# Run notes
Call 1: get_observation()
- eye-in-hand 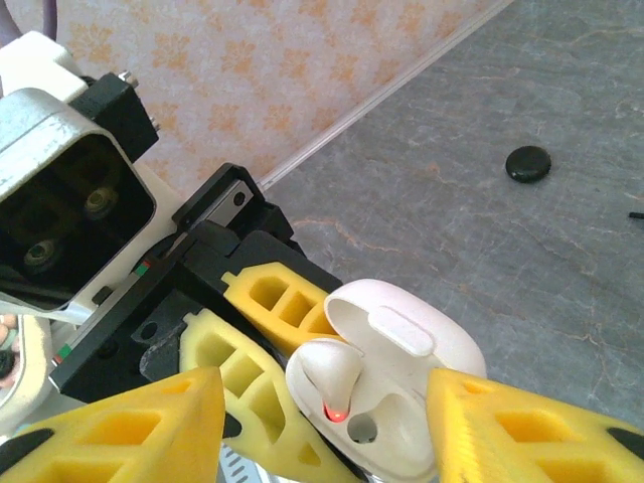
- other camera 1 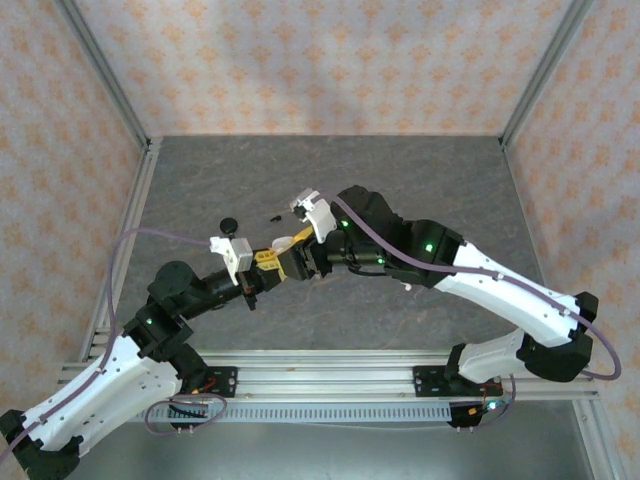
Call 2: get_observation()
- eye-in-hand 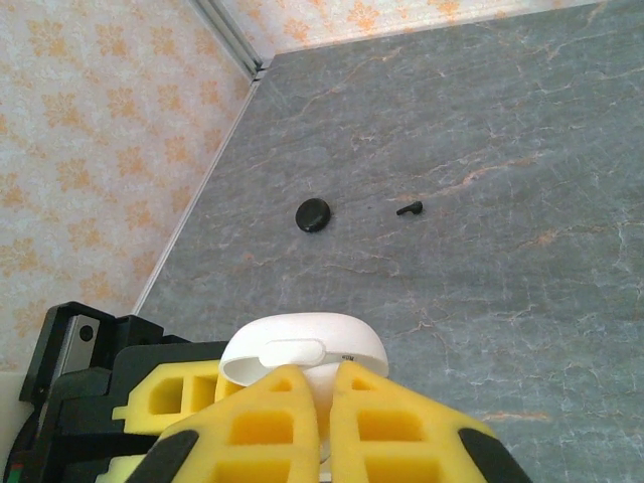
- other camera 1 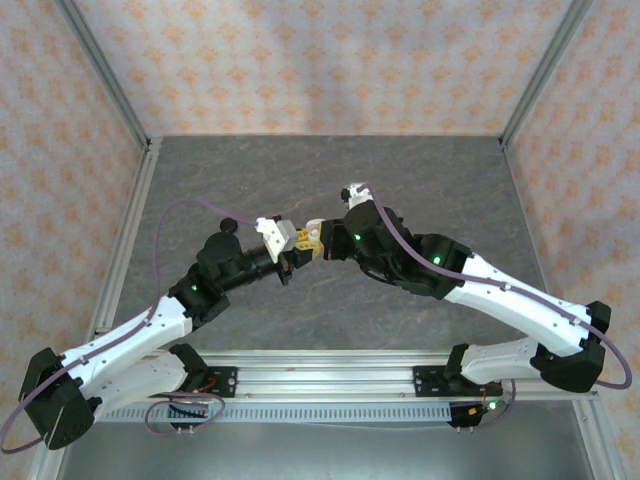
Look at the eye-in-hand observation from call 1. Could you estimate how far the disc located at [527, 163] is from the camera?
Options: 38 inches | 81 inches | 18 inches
18 inches
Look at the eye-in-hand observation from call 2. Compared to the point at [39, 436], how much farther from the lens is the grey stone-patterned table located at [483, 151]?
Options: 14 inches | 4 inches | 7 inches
14 inches
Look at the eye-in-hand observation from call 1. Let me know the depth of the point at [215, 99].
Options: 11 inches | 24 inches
24 inches
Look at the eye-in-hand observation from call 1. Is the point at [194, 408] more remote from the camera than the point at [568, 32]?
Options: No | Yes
No
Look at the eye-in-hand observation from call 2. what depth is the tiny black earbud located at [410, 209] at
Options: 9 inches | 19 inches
19 inches
